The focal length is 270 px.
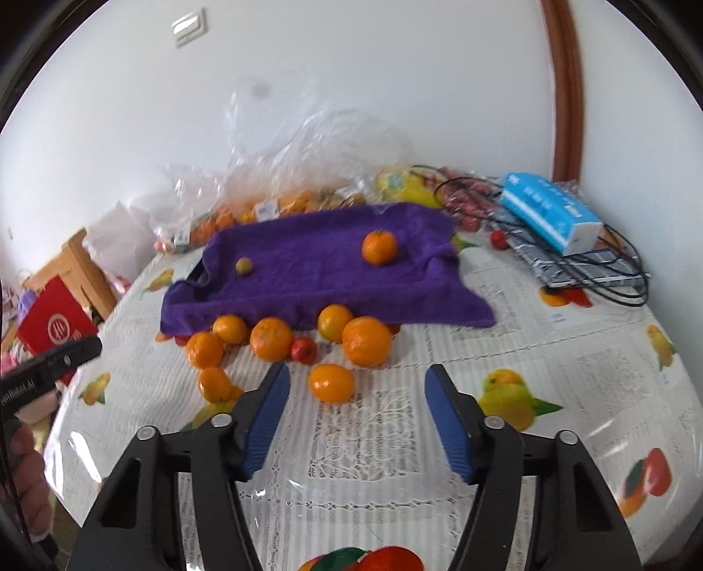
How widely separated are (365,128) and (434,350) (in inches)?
12.74

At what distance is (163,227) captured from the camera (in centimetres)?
43.0

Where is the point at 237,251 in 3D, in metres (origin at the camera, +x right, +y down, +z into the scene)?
(-0.198, -0.079, 0.415)

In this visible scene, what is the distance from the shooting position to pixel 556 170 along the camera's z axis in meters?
0.457

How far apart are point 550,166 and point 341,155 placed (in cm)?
50.8

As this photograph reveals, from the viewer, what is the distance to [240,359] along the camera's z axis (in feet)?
0.836

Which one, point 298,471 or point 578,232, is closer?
point 298,471

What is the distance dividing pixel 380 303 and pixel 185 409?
0.221 metres

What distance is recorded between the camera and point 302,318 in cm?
26.8

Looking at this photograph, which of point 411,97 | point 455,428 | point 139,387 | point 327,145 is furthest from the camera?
point 411,97

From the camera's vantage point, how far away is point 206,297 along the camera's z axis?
332mm

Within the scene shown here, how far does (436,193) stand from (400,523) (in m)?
0.436

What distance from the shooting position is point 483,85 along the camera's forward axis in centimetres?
38.1

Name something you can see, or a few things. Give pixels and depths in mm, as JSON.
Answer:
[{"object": "small yellowish fruit", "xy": [244, 265], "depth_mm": 352}, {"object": "purple towel", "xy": [307, 272], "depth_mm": 343}, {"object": "small red fruit", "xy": [303, 350], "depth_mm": 234}]

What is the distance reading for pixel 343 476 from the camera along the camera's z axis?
16.0cm

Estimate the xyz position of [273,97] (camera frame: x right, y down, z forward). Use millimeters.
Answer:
(-132, -320, 329)

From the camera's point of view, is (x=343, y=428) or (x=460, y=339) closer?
(x=343, y=428)

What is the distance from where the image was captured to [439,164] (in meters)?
0.513
